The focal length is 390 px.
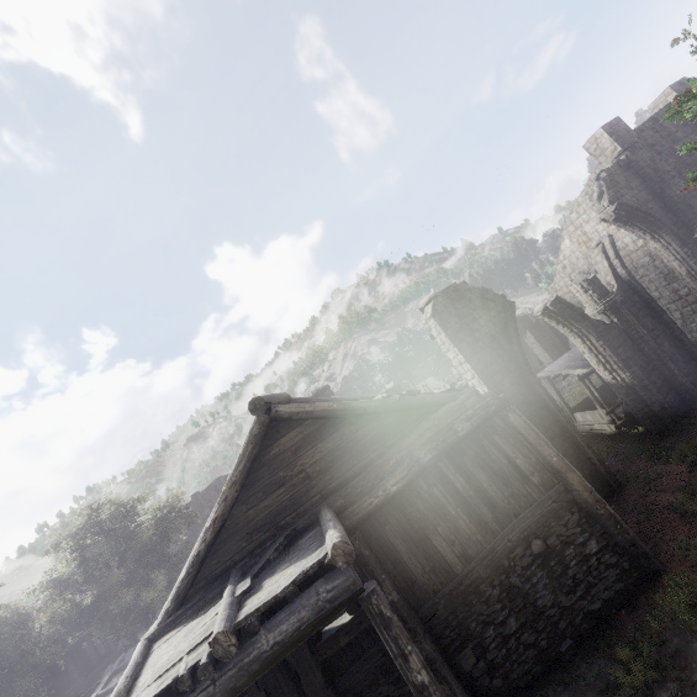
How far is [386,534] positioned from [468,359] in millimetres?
6385

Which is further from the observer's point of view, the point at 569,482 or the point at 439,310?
the point at 439,310

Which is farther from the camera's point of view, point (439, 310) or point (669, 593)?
point (439, 310)

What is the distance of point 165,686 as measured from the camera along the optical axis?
20.6 ft

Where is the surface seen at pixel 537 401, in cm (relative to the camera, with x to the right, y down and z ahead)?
(624, 177, 1309)

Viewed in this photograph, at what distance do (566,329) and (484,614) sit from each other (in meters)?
10.6

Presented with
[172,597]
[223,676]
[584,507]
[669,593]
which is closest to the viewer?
[223,676]

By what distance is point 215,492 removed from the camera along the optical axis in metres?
65.7

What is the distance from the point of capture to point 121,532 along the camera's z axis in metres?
23.4

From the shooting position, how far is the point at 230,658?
628 centimetres

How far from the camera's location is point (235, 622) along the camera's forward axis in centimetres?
661

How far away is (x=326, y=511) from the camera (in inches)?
331

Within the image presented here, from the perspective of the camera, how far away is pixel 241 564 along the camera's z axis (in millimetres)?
8613

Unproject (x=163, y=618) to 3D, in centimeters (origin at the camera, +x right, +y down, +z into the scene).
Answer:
(-387, 566, 831)

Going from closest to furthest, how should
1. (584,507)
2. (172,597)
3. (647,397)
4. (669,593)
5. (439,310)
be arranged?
1. (669,593)
2. (172,597)
3. (584,507)
4. (439,310)
5. (647,397)

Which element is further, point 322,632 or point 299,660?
point 322,632

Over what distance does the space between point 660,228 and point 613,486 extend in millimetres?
12298

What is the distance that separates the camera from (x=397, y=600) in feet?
26.8

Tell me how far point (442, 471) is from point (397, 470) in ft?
3.37

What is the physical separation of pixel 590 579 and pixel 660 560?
187cm

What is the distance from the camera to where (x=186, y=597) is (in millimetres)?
8484

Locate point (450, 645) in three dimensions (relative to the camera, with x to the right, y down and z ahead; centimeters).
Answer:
(211, 613, 821)

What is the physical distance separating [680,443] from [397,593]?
10982 mm
